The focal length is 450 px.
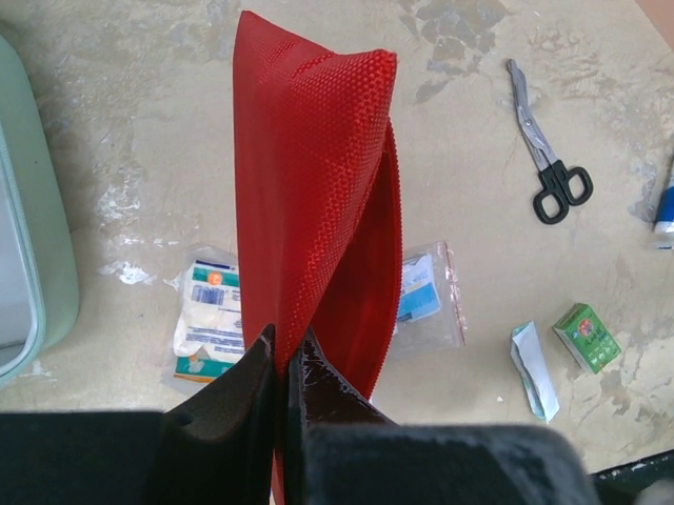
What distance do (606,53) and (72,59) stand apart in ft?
1.465

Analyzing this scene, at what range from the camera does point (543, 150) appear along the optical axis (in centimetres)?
40.6

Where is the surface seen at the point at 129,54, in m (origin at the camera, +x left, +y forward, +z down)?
(0.148, 0.312, -0.140)

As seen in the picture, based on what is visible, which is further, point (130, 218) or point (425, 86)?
point (425, 86)

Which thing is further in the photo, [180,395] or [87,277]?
[180,395]

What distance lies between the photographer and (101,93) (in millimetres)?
309

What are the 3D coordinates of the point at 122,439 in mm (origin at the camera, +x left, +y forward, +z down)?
(16, 32, 14)

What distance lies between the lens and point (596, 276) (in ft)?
1.421

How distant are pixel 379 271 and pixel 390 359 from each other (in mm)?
227

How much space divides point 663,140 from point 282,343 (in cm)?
47.9

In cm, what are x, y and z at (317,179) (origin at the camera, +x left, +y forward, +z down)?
(0.5, 11.2, -1.8)

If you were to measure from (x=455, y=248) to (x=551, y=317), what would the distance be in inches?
4.63

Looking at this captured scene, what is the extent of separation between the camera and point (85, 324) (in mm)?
314

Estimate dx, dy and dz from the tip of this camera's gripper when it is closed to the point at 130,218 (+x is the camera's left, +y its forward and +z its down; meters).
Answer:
(0.134, 0.171, -0.051)

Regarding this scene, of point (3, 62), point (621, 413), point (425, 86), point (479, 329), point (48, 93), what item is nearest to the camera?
point (3, 62)

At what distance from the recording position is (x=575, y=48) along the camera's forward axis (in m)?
0.413

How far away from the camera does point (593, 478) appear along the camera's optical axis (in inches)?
17.47

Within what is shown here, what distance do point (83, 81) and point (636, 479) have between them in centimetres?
60.5

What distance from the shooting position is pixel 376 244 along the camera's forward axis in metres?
0.166

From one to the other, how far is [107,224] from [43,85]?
4.05 inches

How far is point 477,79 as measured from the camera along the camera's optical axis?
389 mm

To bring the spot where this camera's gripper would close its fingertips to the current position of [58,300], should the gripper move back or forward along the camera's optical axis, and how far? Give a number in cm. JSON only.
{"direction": "forward", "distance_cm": 11.2}

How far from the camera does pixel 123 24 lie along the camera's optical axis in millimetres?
311

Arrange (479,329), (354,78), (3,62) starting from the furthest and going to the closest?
(479,329) > (3,62) > (354,78)

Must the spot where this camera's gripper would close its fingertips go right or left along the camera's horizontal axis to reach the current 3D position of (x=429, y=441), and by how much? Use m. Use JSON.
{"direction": "right", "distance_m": 0.022}

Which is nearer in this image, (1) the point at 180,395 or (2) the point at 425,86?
(1) the point at 180,395

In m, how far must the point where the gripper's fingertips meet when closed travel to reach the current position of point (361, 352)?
0.042
